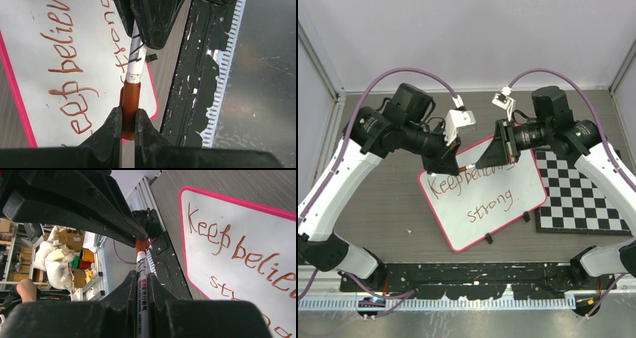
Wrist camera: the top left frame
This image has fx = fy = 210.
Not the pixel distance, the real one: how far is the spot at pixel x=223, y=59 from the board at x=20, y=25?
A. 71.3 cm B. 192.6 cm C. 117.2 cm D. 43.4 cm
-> D.
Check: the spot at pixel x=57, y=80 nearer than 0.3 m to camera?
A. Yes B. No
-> A.
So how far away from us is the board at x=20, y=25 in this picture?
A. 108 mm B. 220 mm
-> B.
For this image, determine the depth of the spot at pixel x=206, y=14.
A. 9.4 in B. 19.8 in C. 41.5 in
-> B.
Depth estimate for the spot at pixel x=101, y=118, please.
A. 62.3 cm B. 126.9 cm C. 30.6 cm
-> C.
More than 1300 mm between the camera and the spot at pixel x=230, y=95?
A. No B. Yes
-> A.
